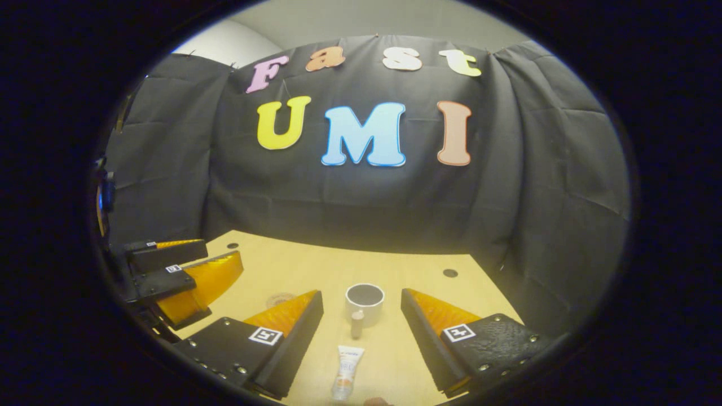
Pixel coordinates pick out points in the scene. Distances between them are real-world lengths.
Measured point to point, the spot at (289, 190) and the spot at (213, 171) are 0.601 m apart.
Measured point to point, the spot at (427, 256) and the spot at (450, 199) are 0.279 m apart.
Measured point to point, the spot at (305, 151) and the spot at (256, 233) are 0.563 m apart.
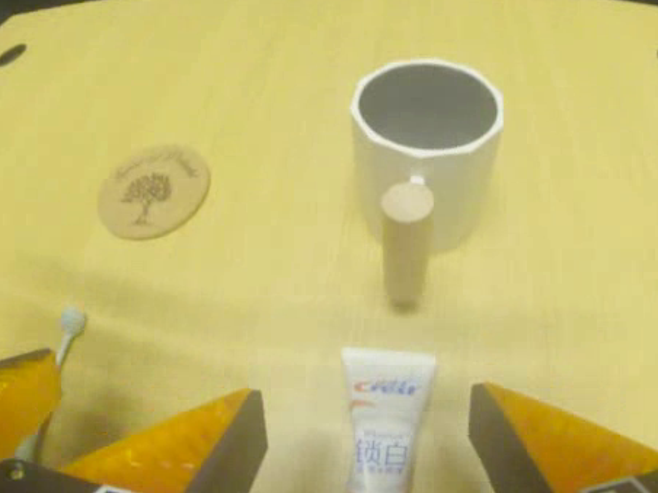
Measured point to point, the spot at (516, 375) and the spot at (300, 421) are 0.117 m apart.
Measured point to point, the spot at (629, 205) and the spot at (139, 271) are 0.340 m apart.
Measured point to point, the spot at (128, 229) and the spot at (109, 18) are 0.437 m apart.
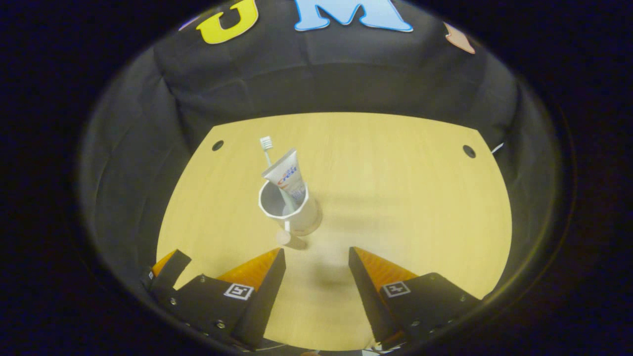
Measured point to point, the spot at (423, 267) and the spot at (341, 298) are 0.163 m apart.
Measured point to point, the spot at (211, 201) and the spot at (244, 120) are 0.412 m apart.
Measured point to point, the spot at (392, 101) and the spot at (248, 75) are 0.540 m apart.
